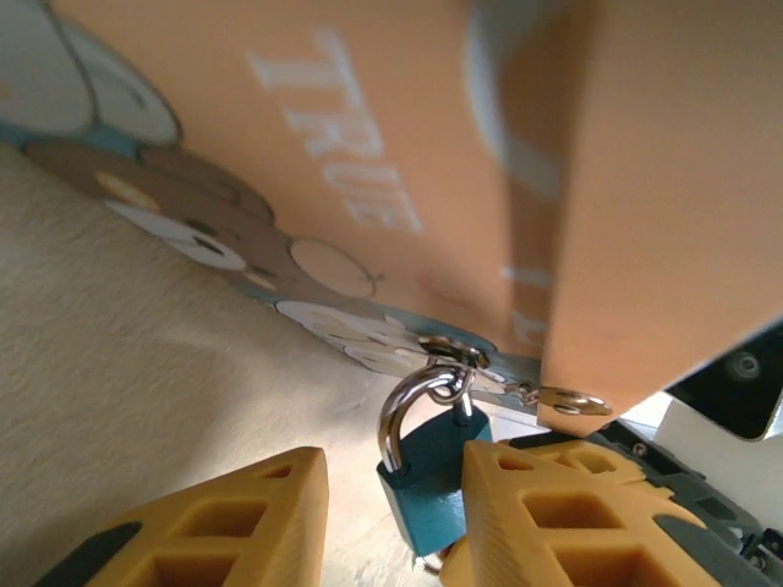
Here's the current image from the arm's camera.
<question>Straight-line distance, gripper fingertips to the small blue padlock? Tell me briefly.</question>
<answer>The distance separating the small blue padlock from the fingertips is 7mm.</answer>
